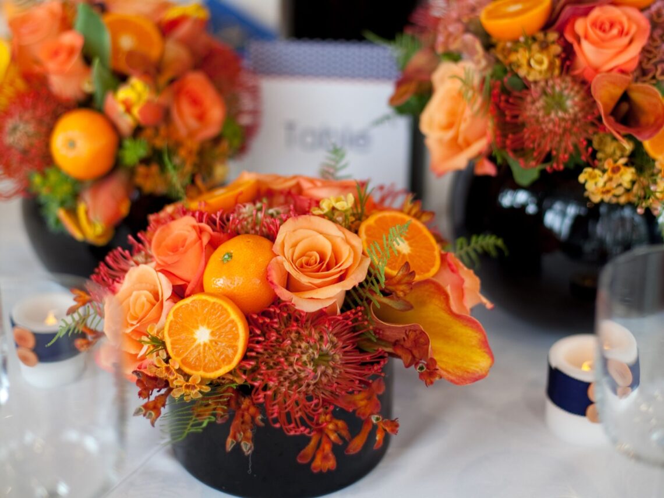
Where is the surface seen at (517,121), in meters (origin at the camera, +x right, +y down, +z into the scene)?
(0.16, -0.11, 0.57)

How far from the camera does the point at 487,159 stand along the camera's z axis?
61 cm

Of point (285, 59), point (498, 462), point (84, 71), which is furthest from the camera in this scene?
point (285, 59)

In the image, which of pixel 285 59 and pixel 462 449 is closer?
pixel 462 449

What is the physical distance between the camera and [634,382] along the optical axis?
1.51 ft

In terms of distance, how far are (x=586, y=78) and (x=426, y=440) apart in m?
0.32

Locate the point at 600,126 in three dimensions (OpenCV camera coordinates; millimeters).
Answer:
(215, -98, 547)

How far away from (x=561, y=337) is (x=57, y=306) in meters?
0.47

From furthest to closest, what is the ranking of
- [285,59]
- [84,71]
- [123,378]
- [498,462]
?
1. [285,59]
2. [84,71]
3. [498,462]
4. [123,378]

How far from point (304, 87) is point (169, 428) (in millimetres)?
568

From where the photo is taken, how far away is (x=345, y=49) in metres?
0.88

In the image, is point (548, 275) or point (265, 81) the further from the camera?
point (265, 81)

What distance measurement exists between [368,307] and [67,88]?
411mm

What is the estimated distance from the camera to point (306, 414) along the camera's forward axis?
46 centimetres

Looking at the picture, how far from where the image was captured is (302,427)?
418 mm

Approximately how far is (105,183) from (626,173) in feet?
1.59

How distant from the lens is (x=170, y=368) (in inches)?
16.2

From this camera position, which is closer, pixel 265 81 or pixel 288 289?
pixel 288 289

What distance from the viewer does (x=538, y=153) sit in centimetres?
57

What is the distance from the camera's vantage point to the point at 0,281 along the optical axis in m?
0.55

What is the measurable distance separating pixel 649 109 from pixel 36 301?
50cm

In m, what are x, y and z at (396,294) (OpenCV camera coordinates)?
(0.04, 0.03, 0.43)

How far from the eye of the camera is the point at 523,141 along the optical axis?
0.57 m
